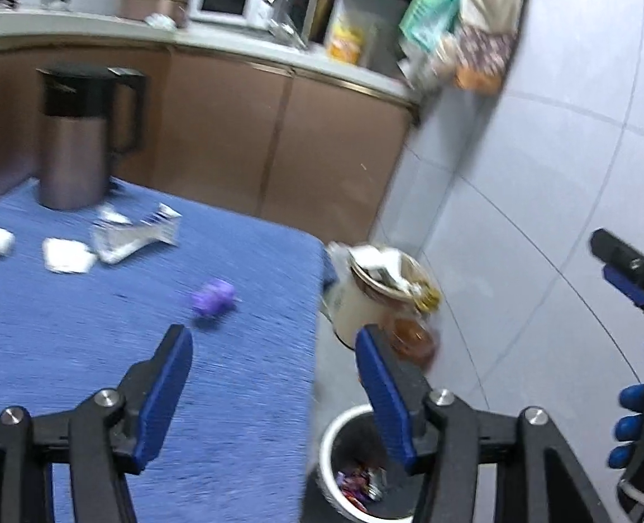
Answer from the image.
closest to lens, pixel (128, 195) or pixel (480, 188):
Pixel (128, 195).
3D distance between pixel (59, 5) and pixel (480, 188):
56.7 inches.
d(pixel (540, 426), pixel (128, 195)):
26.5 inches.
